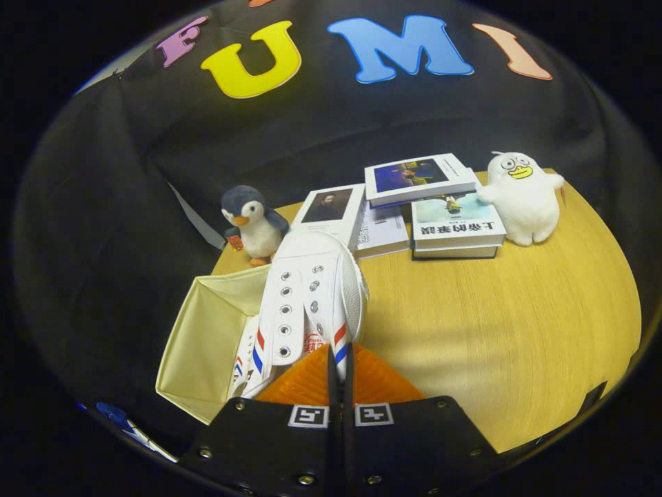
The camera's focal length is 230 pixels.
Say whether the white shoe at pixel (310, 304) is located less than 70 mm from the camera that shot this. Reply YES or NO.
NO.
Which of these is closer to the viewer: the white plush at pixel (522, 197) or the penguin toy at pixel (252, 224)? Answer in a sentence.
Comparing the white plush at pixel (522, 197) with the penguin toy at pixel (252, 224), the nearer to the camera is the white plush.
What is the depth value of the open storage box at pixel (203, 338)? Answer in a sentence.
The photo places the open storage box at pixel (203, 338) at a depth of 350 mm.
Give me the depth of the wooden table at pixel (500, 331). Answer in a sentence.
The camera is separated from the wooden table at pixel (500, 331) by 254 mm.
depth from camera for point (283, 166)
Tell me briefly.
Measured from the camera, point (283, 166) is 747 mm away.
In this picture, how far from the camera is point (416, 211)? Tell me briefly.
Point (416, 211) appears at a camera distance of 408 mm.
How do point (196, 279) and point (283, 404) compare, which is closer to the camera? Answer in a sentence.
Between point (283, 404) and point (196, 279), the nearer to the camera turns out to be point (283, 404).
